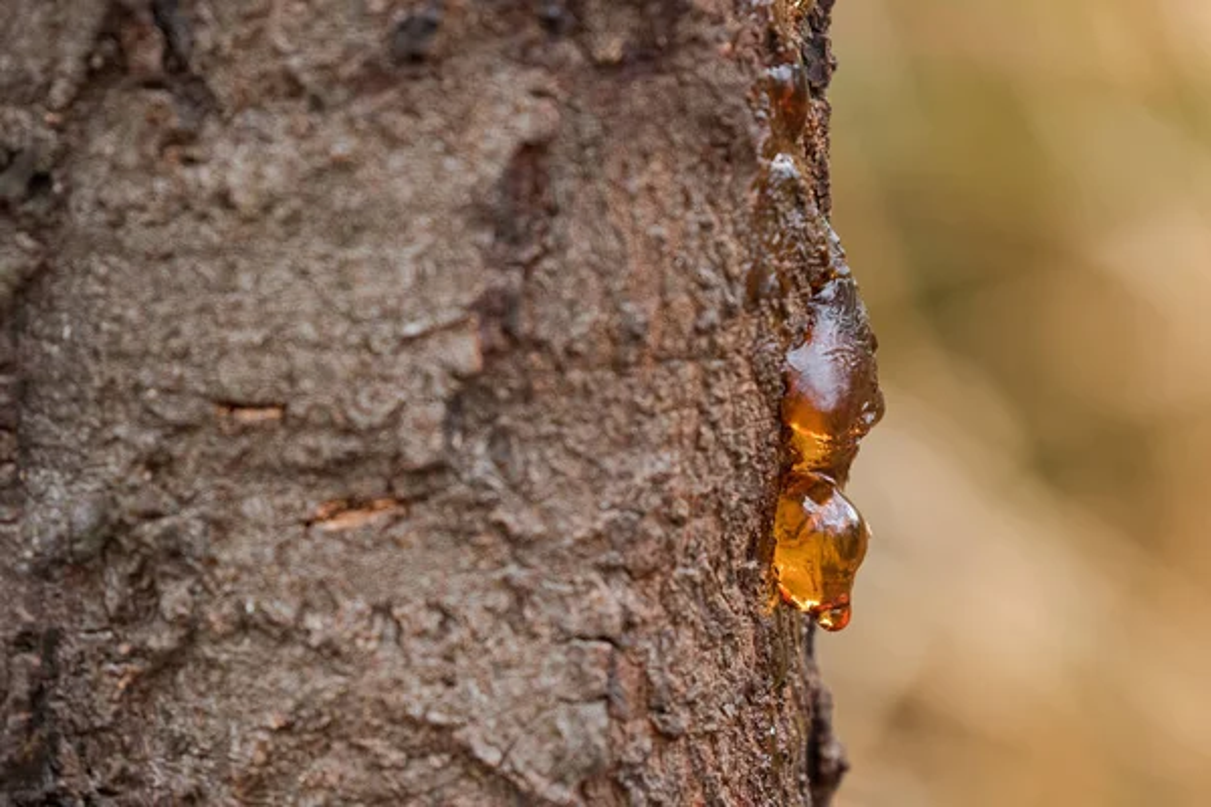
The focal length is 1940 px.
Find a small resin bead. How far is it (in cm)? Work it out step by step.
Location: (818, 547)
Edge pixels: (806, 473), (830, 630)
Span in the image = √((830 − 806)² + (630 − 473)²) = 159 px
True span ≈ 2.0 cm
Distance from the camera = focal length × true span ÷ span in the image = 1940 × 2.0 ÷ 159 = 24.4 cm
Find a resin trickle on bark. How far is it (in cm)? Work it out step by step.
Location: (814, 368)
Edge pixels: (790, 61), (834, 630)
Span in the image = √((834 − 790)² + (630 − 61)²) = 571 px
True span ≈ 7.1 cm
Distance from the camera = focal length × true span ÷ span in the image = 1940 × 7.1 ÷ 571 = 24.1 cm
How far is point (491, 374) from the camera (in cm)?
21.6
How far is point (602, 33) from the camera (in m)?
0.21
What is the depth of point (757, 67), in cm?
22.5
